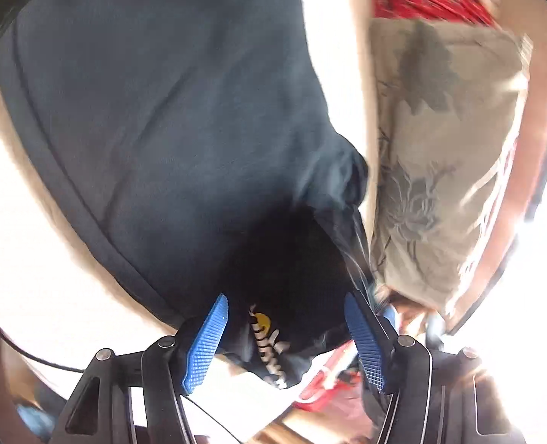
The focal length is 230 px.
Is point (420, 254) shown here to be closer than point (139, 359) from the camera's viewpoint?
No

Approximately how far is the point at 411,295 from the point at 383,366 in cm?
62.7

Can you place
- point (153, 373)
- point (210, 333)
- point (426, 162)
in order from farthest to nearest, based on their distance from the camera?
point (426, 162)
point (210, 333)
point (153, 373)

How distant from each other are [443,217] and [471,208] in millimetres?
67

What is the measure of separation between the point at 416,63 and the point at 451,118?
0.116 meters

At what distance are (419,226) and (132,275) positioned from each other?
20.58 inches

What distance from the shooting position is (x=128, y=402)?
2.01 inches

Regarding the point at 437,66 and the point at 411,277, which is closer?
the point at 437,66

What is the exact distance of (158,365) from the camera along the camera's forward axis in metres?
0.057

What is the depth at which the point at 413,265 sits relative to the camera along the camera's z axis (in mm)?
508

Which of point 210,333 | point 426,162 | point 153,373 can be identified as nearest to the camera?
point 153,373

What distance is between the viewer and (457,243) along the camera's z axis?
0.395 m

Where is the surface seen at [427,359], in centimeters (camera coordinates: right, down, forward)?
(5.1, 4.6, 5.6)

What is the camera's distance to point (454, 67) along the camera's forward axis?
0.243m

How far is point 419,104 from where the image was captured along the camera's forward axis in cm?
32.0

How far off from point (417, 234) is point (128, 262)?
1.759 ft

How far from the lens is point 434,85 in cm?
28.4

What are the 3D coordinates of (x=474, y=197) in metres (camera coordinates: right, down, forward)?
(0.382, -0.052, 0.324)

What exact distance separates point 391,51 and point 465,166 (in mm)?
243

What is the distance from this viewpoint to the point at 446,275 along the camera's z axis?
454mm

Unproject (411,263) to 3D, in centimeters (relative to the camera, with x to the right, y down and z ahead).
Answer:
(34.7, 10.1, 50.8)

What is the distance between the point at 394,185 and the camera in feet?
1.496
